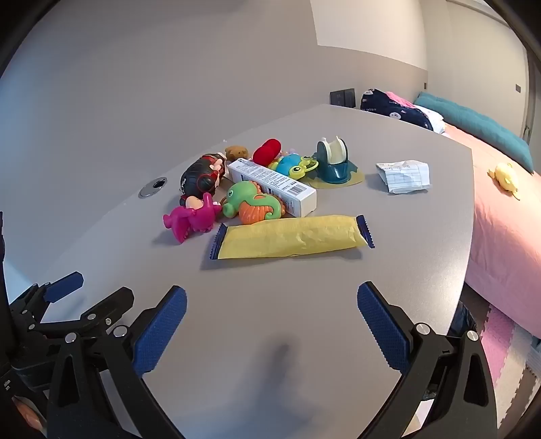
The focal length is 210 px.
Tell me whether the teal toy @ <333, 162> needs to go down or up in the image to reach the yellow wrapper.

down

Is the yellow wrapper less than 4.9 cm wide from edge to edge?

yes

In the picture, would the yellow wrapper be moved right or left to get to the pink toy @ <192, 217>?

left

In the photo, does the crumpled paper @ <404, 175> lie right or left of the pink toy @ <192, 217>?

right

